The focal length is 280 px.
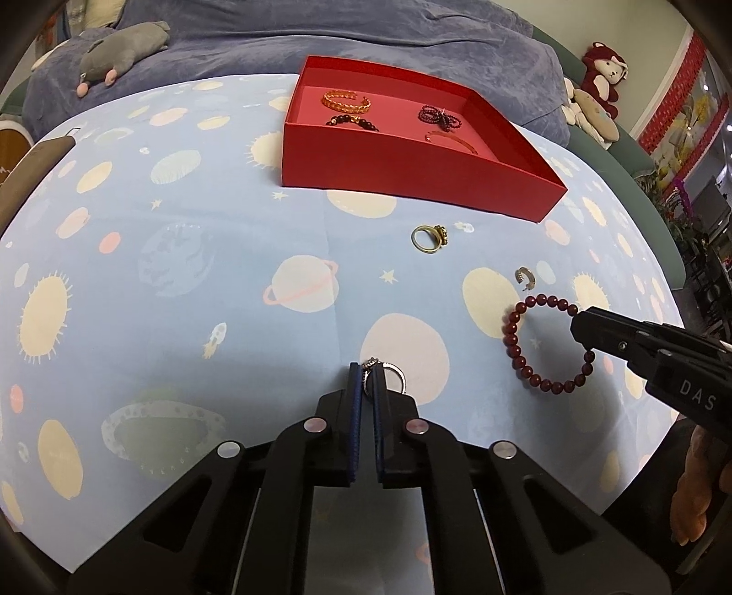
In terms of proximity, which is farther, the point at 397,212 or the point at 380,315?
the point at 397,212

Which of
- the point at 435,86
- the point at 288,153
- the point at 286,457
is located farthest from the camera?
the point at 435,86

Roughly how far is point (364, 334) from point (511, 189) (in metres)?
0.169

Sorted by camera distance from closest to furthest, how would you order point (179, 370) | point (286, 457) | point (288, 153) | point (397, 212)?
point (286, 457) < point (179, 370) < point (288, 153) < point (397, 212)

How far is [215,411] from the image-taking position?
0.345 feet

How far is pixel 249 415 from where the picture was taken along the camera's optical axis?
10.8cm

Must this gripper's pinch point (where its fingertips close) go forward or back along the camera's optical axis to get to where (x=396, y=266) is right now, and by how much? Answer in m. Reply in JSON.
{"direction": "forward", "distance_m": 0.034}

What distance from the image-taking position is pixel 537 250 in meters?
0.216

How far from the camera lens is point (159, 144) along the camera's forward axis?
0.602 ft

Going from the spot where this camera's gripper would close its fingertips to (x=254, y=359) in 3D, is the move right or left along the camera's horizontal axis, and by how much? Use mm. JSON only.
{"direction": "left", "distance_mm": 51}

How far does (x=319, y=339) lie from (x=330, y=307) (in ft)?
0.060

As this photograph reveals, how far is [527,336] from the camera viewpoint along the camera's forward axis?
16.5cm

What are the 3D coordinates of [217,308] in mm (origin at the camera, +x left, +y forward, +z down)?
(75, 128, 6)

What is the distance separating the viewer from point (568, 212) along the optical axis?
0.915ft

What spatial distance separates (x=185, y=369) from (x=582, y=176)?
2.148 ft

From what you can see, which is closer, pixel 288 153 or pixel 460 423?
pixel 460 423

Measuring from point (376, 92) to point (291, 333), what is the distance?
352 mm

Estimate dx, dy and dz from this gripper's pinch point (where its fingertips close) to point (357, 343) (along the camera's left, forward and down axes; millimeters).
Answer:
(4, 4, -12)

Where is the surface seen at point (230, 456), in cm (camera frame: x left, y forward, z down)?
(3.7, 6.1, 4.3)

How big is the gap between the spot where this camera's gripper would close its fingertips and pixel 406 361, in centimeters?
2.1

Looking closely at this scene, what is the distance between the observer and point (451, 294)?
0.166m

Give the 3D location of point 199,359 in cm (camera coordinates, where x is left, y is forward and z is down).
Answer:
(7.9, 11.4, 3.0)

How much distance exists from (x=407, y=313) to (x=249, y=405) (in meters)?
0.093

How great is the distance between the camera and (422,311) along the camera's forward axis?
0.504ft

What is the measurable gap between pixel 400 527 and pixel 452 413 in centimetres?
6.2

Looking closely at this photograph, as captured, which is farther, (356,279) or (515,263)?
(515,263)

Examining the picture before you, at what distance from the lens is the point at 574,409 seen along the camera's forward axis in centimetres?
14.4
